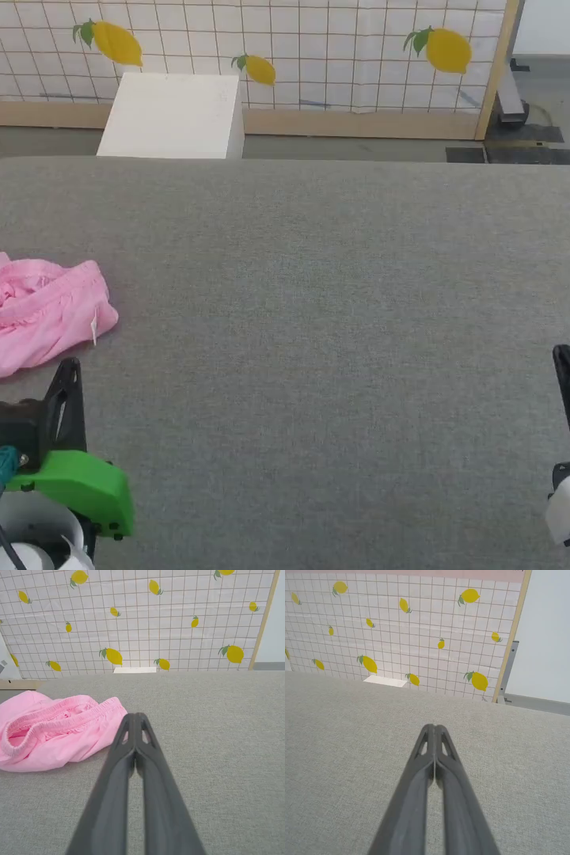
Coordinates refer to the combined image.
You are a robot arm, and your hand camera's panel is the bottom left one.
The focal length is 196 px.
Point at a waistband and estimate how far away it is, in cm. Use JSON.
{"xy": [96, 708], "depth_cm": 31.0}
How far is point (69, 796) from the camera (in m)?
0.249
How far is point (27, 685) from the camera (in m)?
1.183
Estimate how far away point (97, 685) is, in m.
0.475
